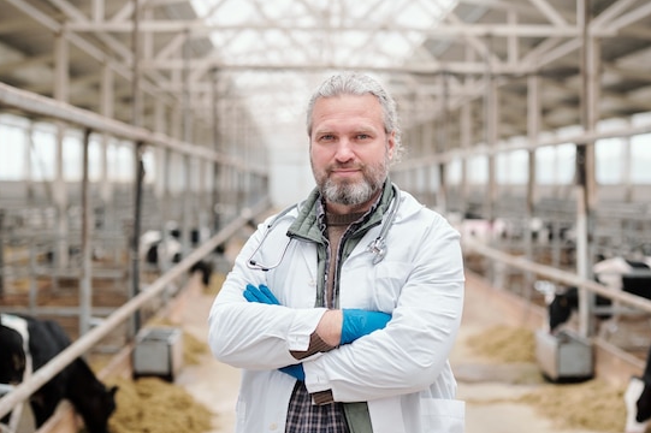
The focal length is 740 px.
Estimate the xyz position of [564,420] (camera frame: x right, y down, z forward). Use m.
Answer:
(1.60, 1.37, 4.93)

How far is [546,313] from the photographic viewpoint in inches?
287

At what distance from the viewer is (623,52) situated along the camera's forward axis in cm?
1260

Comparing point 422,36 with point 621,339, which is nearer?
point 621,339

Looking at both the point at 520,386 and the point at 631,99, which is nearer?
the point at 520,386

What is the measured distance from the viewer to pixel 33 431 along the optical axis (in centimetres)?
458

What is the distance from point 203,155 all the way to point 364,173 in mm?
7872

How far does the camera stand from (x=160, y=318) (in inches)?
301

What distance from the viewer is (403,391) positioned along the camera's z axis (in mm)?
1722

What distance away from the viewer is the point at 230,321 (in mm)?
1835

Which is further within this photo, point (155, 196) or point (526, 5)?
point (155, 196)

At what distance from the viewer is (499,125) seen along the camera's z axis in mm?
23976

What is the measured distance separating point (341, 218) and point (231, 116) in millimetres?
14533

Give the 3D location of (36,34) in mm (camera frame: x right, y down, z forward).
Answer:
(-4418, -2791, 11446)

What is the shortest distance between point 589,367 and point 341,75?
4.69 meters

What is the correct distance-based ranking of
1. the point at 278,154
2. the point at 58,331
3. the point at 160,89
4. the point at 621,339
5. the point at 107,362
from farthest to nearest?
1. the point at 278,154
2. the point at 160,89
3. the point at 621,339
4. the point at 107,362
5. the point at 58,331

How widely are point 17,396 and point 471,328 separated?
19.9ft

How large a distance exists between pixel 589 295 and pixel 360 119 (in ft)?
15.4

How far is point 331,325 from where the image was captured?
175 cm

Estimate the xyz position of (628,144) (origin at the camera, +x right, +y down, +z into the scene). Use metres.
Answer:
(7.79, -1.84, 18.82)

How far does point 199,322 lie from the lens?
849 cm

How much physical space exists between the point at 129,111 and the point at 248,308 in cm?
2172

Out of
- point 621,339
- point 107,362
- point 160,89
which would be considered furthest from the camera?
point 160,89
